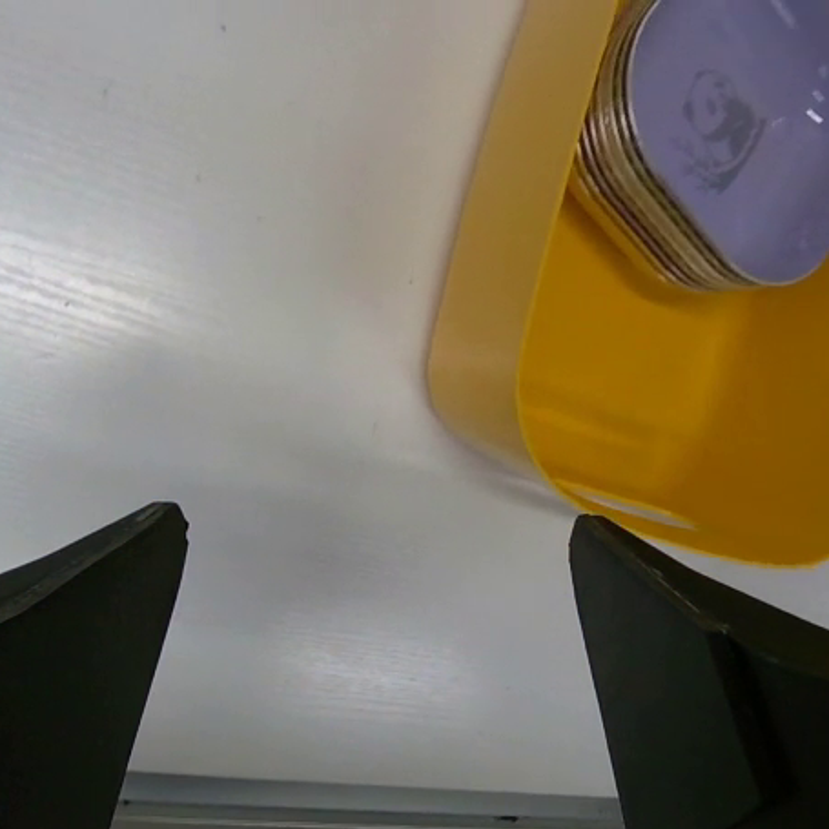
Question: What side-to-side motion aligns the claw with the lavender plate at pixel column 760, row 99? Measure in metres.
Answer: right by 0.190m

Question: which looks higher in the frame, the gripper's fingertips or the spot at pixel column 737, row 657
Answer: the gripper's fingertips

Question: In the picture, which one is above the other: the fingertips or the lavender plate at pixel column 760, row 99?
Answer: the lavender plate at pixel column 760, row 99

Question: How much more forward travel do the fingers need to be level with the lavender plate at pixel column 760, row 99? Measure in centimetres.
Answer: roughly 29.4cm

